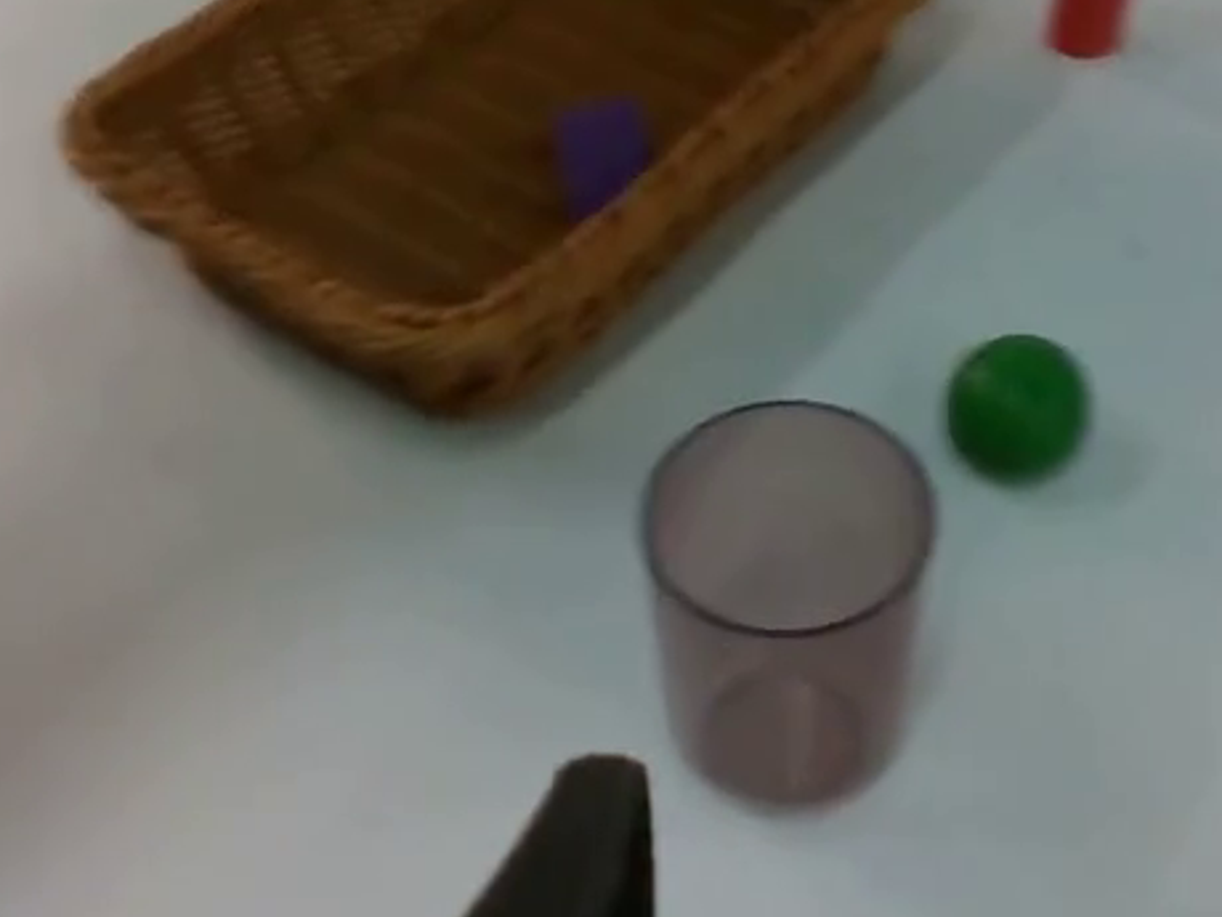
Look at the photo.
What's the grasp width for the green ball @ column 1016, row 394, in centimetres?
4.2 centimetres or so.
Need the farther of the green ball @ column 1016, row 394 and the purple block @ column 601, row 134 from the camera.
The purple block sits farther back.
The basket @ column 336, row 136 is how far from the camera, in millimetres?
The camera is 614 millimetres from the basket @ column 336, row 136.
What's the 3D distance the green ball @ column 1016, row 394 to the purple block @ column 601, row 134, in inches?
About 7.2 inches.
